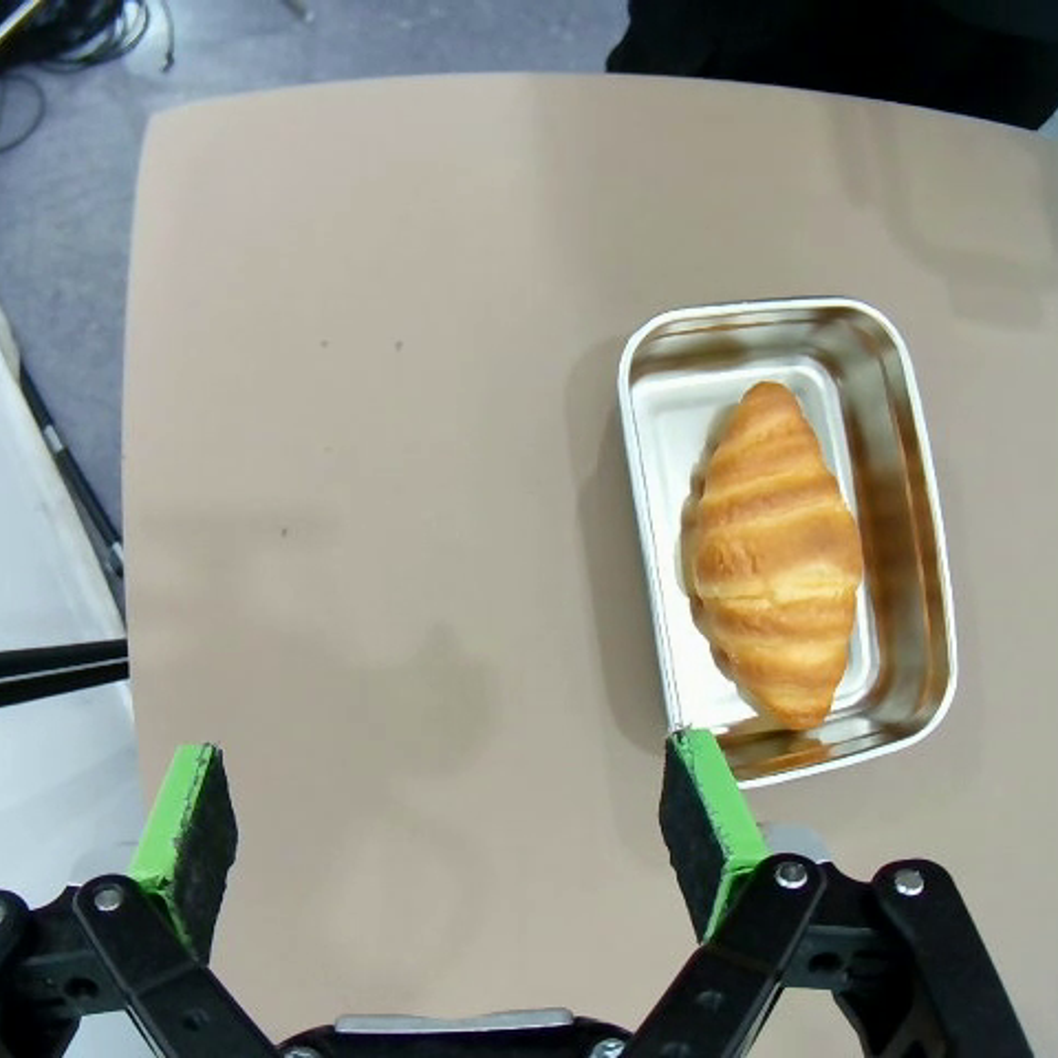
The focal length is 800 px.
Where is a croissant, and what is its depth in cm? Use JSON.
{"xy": [772, 549], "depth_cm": 29.3}
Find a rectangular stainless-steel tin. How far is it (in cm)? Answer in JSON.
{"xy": [691, 362], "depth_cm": 33.7}
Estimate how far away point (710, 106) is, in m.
0.351
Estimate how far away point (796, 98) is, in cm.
35.1
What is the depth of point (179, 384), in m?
0.346
